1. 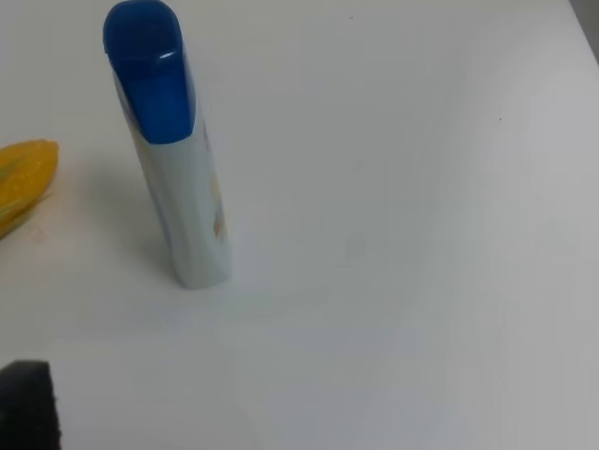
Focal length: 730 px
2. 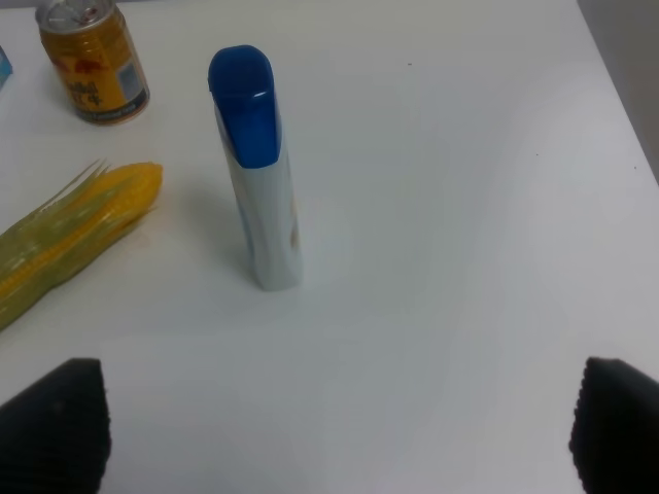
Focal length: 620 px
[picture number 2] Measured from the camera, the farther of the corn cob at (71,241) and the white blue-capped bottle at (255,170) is the corn cob.
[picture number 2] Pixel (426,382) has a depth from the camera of 38.7 cm.
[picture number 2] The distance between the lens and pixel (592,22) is 70.8 cm.
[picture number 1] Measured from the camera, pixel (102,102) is 52.2 cm away.
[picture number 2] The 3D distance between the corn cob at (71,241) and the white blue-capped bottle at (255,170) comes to 16.8 cm.
